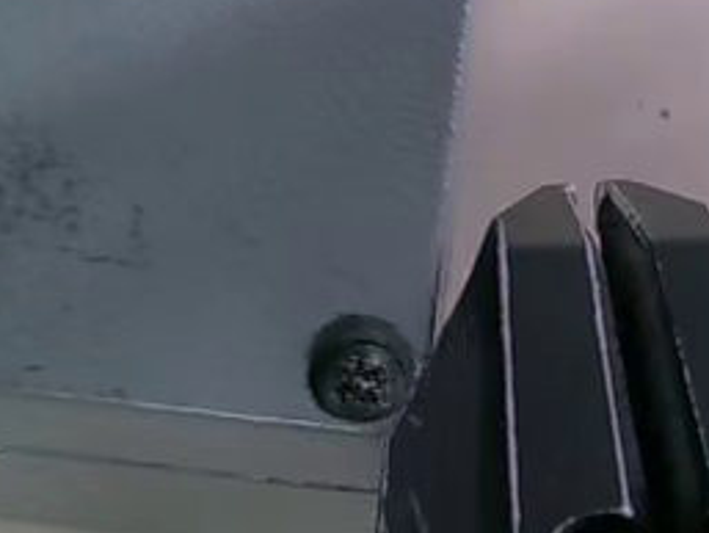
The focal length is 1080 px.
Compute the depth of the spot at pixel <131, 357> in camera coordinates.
Estimated at 8.0 cm.
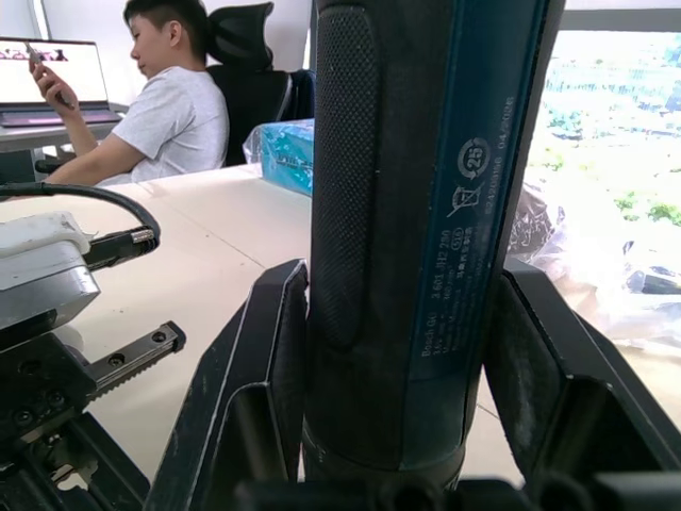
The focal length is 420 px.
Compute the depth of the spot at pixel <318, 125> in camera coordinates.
Estimated at 6.9 cm.
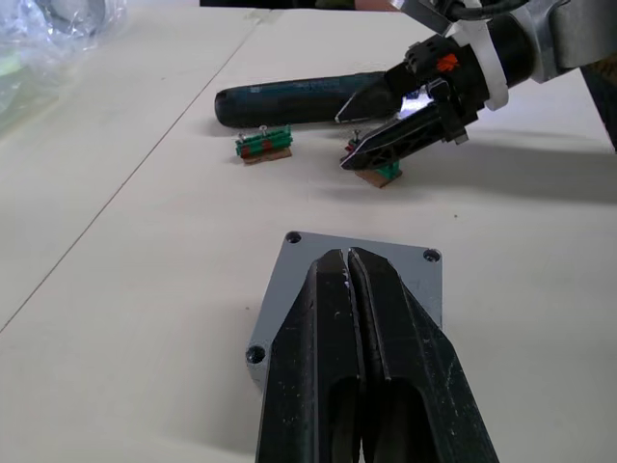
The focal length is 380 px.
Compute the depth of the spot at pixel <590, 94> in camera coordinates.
Estimated at 36.7 cm.
